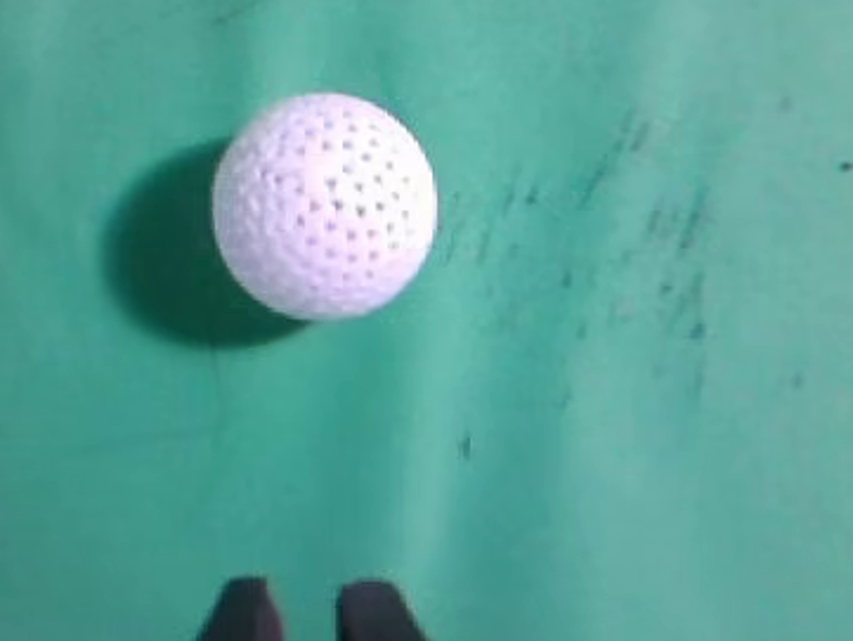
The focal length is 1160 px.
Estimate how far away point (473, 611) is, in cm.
22.9
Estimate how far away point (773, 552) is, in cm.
23.1
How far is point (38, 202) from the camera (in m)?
0.228
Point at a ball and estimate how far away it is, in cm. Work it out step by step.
Location: (327, 204)
Edges: (211, 206), (438, 206)
Size in the image = 438 - 211 = 227 px
True size ≈ 4.0 cm
Distance = focal length × true size / size in the image = 1160 × 4.0 / 227 = 20.4 cm
